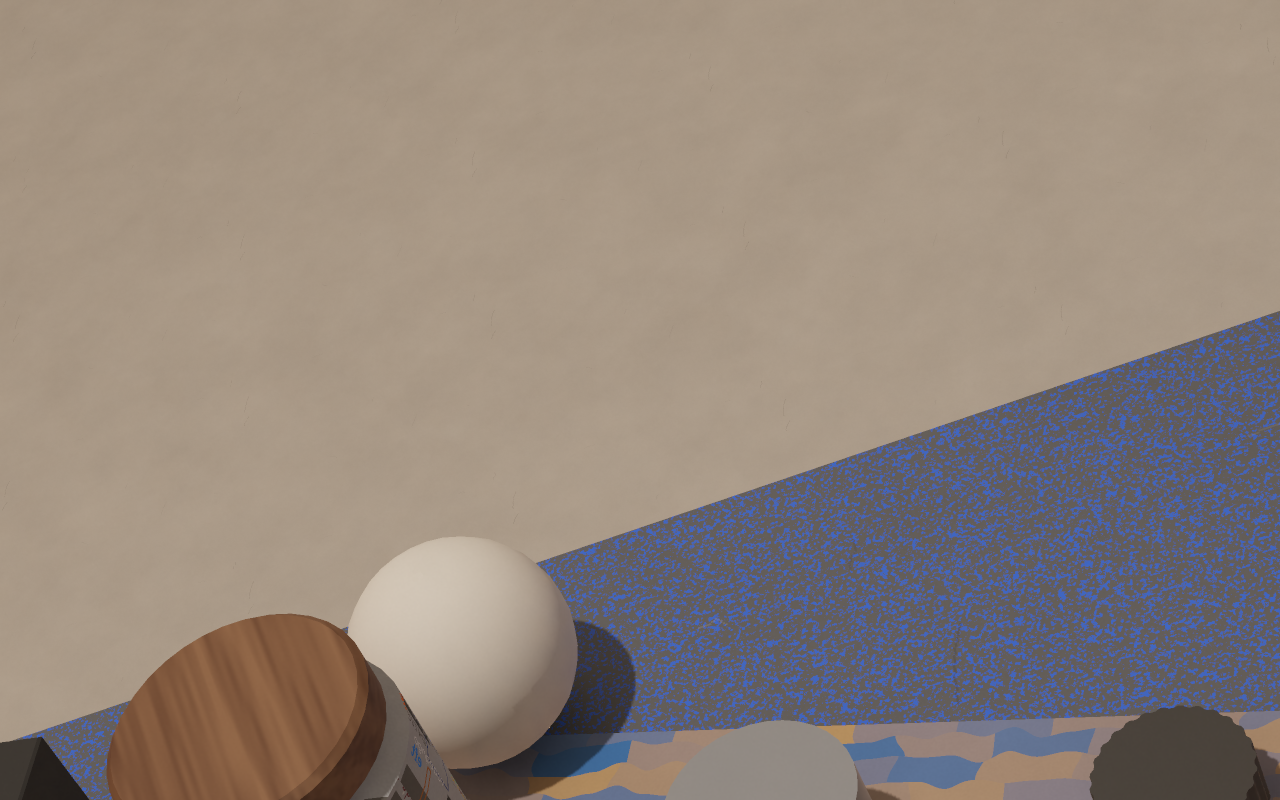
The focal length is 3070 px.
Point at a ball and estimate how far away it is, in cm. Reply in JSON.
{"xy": [470, 645], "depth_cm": 85.2}
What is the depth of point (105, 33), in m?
2.630
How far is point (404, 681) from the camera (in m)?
0.855
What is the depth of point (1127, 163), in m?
2.061
